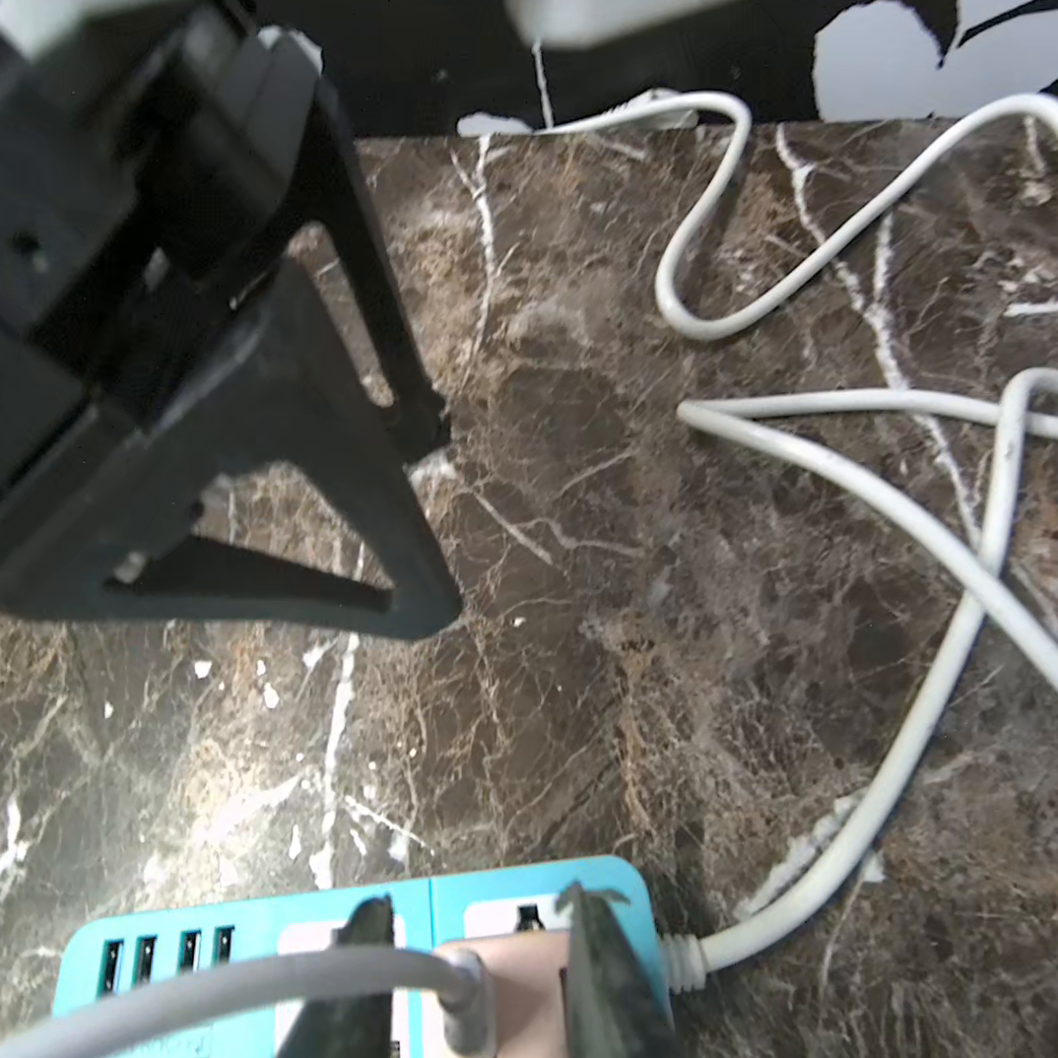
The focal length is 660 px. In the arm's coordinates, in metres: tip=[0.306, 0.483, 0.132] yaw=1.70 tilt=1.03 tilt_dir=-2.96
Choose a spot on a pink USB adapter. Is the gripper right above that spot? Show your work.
Pink USB adapter: at (514, 1048)
Where the gripper would land: (486, 943)
Gap right in the image ~ 0.004 m
Gap up in the image ~ -0.015 m
Image right, in the arm's axes = (cos(yaw), sin(yaw)) = (cos(1.70), sin(1.70)) = (-0.129, 0.992)
Image up, in the arm's axes = (-sin(yaw), cos(yaw)) = (-0.992, -0.129)
Move = gap right * image right + gap up * image up = 0.004 * (-0.129, 0.992) + (-0.015) * (-0.992, -0.129) = (0.014, 0.006) m
Target = tip + move = (0.306, 0.483) + (0.014, 0.006) = (0.320, 0.489) m
Length of the move = sqrt(0.014**2 + 0.006**2) = 0.015 m
Lined up (within 0.02 m)? 0.015 < 0.02, so yes
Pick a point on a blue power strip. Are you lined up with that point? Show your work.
Blue power strip: at (165, 950)
Where the gripper would land: (486, 943)
Gap right in the image ~ -0.091 m
Gap up in the image ~ 0.002 m
Image right, in the arm's axes = (cos(yaw), sin(yaw)) = (cos(1.70), sin(1.70)) = (-0.129, 0.992)
Image up, in the arm's axes = (-sin(yaw), cos(yaw)) = (-0.992, -0.129)
Move = gap right * image right + gap up * image up = -0.091 * (-0.129, 0.992) + 0.002 * (-0.992, -0.129) = (0.010, -0.091) m
Target = tip + move = (0.306, 0.483) + (0.010, -0.091) = (0.316, 0.392) m
Length of the move = sqrt(0.010**2 + (-0.091)**2) = 0.092 m
Lined up (within 0.02 m)? 0.092 >= 0.02, so no
